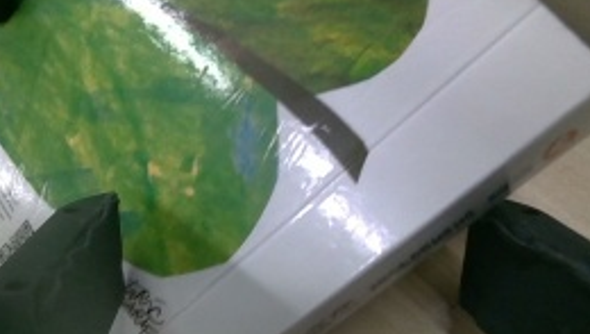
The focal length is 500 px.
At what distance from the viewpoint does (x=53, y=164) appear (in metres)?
0.098

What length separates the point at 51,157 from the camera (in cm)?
9.8

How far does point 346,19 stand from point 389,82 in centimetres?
1.4

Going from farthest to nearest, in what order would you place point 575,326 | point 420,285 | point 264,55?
1. point 420,285
2. point 264,55
3. point 575,326

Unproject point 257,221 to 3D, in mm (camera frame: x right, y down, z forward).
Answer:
(-6, 9, 81)

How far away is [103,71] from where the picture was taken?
9.7 centimetres

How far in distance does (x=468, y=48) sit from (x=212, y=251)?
5.1 centimetres

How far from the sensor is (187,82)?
9.0 cm

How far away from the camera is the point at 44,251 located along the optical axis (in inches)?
2.50

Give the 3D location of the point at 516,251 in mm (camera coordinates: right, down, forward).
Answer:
(32, 13, 76)

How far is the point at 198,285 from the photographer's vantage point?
0.083 meters

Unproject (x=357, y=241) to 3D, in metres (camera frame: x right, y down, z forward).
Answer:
(0.009, 0.011, 0.076)

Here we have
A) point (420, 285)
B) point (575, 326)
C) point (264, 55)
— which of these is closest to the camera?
point (575, 326)

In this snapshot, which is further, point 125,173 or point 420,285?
point 420,285

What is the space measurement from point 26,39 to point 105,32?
2.7cm

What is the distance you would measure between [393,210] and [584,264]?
0.025 m

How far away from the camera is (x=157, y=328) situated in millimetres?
84

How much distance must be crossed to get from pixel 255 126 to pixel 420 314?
0.063 meters

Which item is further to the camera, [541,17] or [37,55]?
[37,55]

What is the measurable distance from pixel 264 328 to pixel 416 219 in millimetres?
30

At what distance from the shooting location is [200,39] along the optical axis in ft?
0.297

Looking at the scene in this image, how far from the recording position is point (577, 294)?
66 mm
